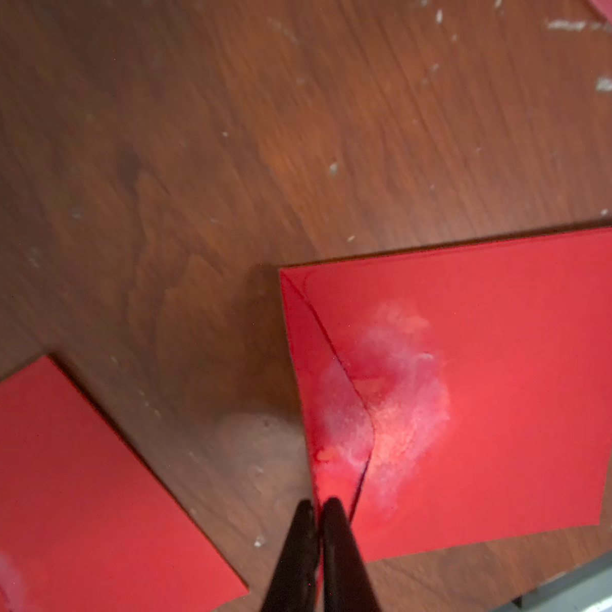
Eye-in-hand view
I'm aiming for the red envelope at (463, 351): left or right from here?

right

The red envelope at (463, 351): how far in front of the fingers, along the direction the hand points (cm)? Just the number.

2.8

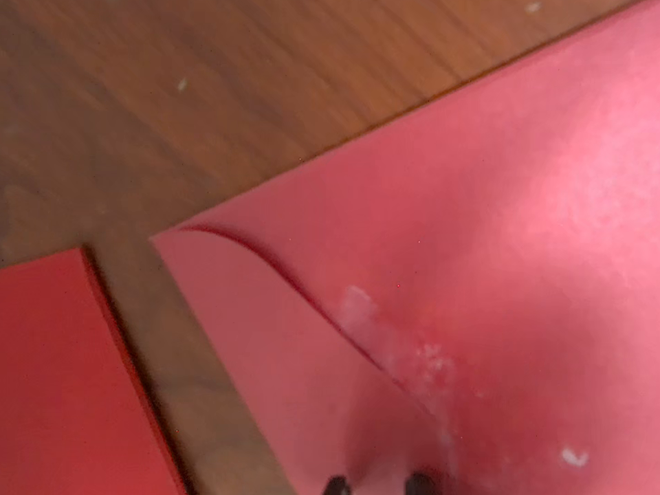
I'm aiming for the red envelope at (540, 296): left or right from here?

right

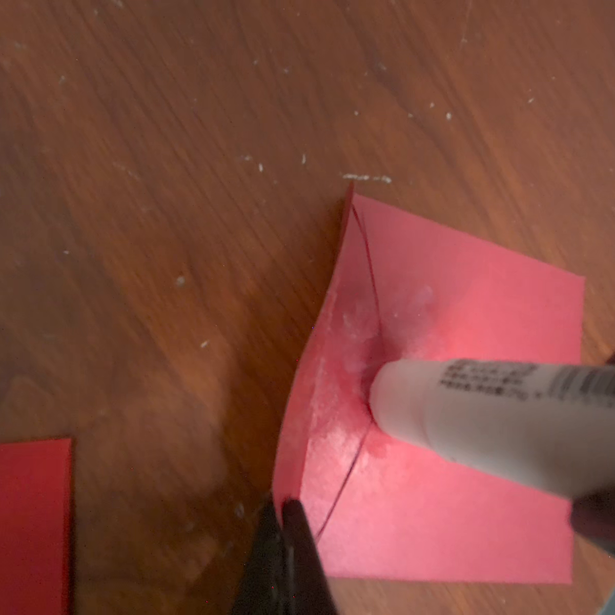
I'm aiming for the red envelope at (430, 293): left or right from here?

right

